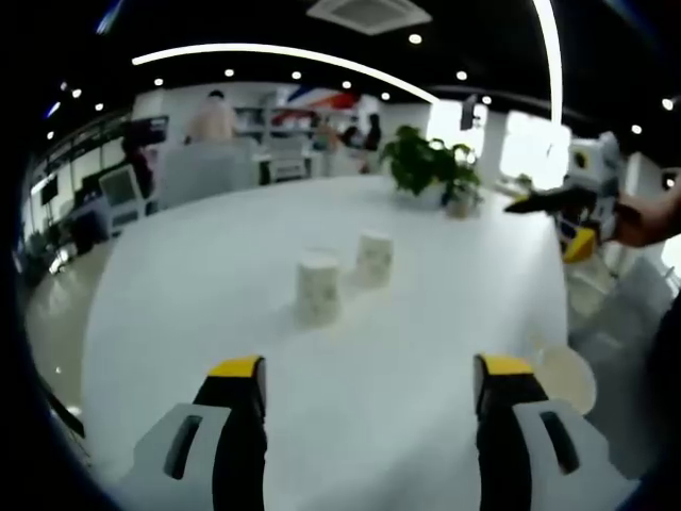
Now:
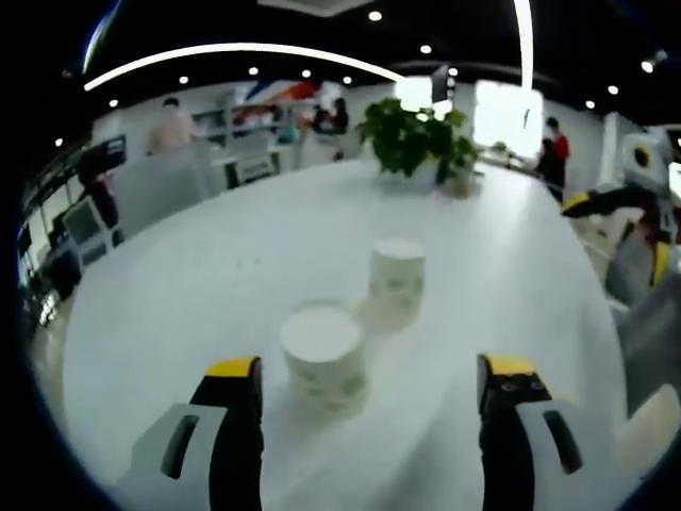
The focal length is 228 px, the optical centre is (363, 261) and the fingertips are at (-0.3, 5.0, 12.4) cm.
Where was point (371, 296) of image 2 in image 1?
[357, 264]
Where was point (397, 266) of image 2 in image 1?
[373, 244]
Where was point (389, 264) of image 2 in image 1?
[368, 242]
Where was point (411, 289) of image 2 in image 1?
[381, 261]
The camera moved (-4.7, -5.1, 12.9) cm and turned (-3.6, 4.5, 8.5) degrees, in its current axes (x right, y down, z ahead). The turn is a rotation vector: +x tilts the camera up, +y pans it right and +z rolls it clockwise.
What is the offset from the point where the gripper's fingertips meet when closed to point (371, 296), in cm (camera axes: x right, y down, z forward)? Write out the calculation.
In image 1: (357, 264)
Lens distortion: small
Corrected for the turn = (357, 264) rotated by (3.6, -4.5, -8.5) degrees = (338, 252)
Shift in y = 252 - 296 = -44 px
Pixels from centre = 252 - 261 = -9 px
Depth = (focal length * move down - pixels from centre * move ahead) / shift = (228 * (-5.1) - (-9) * 12.9) / (-44) = (-1162.8 - (-116.1)) / (-44) = -1046.7 / (-44) = 23.8 cm
Right of the camera = (x - centre x) * depth / focal length = (371 - 363) * 23.8 / 228 = 0.8 cm
Down from the camera = (y - centre y) * depth / focal length = (296 - 261) * 23.8 / 228 = 3.7 cm
Offset = (right, down, depth) - fingertips = (0.8, 3.7, 23.8) - (-0.3, 5.0, 12.4) = (1.1, -1.3, 11.4) cm
Between the fingers? no
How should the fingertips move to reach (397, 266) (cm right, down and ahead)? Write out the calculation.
In image 1: (373, 244)
Lens distortion: small
Corrected for the turn = (373, 244) rotated by (3.6, -4.5, -8.5) degrees = (351, 230)
Shift in x = 351 - 397 = -46 px
Pixels from centre = 351 - 363 = -12 px
Depth = (focal length * move right - pixels from centre * move ahead) / shift = (228 * (-4.7) - (-12) * 12.9) / (-46) = (-1071.6 - (-154.8)) / (-46) = -916.8 / (-46) = 19.9 cm
Right of the camera = (x - centre x) * depth / focal length = (397 - 363) * 19.9 / 228 = 3.0 cm
Down from the camera = (y - centre y) * depth / focal length = (266 - 261) * 19.9 / 228 = 0.4 cm
Offset = (right, down, depth) - fingertips = (3.0, 0.4, 19.9) - (-0.3, 5.0, 12.4) = (3.3, -4.6, 7.5) cm
Between the fingers? no
